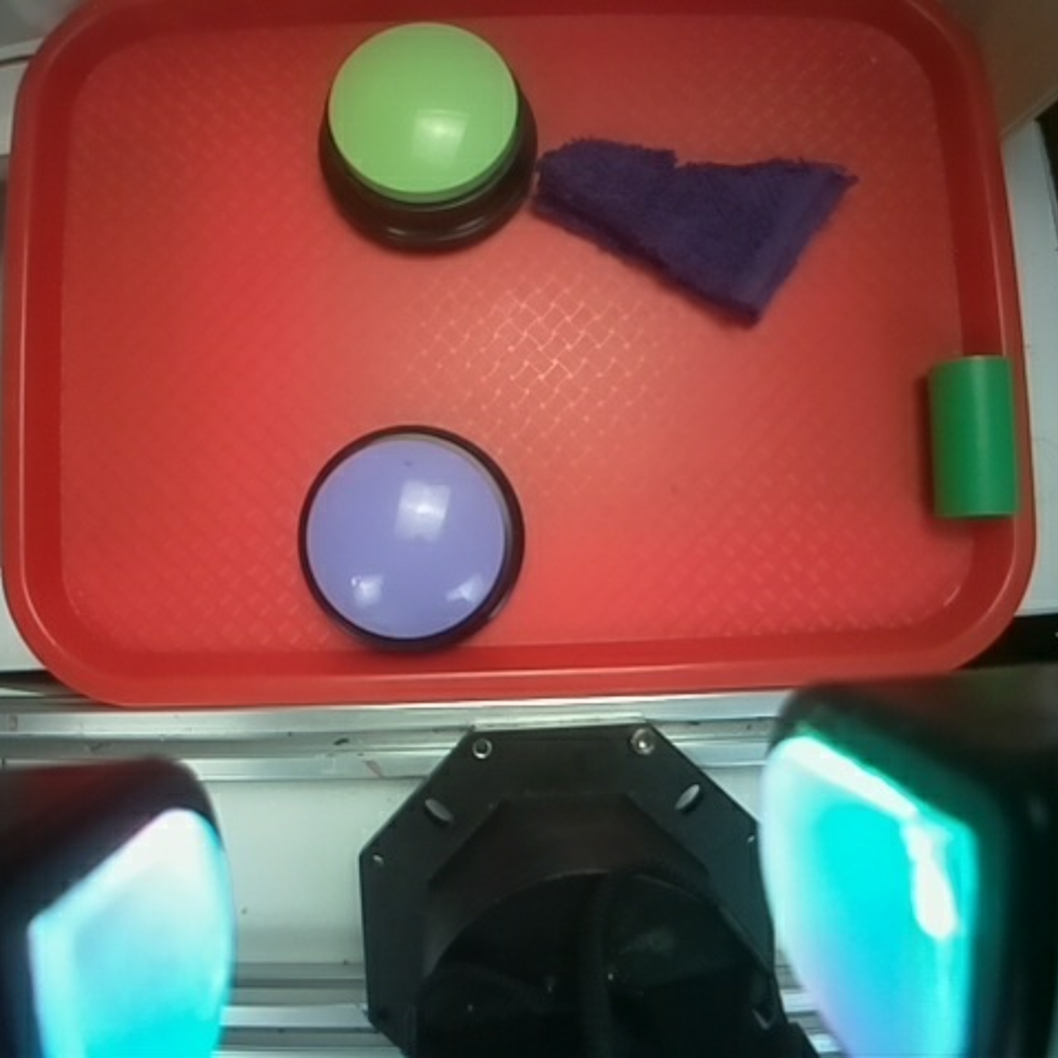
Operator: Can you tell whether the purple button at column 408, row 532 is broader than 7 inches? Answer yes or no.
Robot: No.
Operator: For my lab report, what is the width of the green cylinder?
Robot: Approximately 1.2 inches.
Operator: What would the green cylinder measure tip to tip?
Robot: Approximately 2.4 inches.
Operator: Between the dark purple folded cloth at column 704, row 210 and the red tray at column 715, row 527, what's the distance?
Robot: Approximately 4.9 inches.
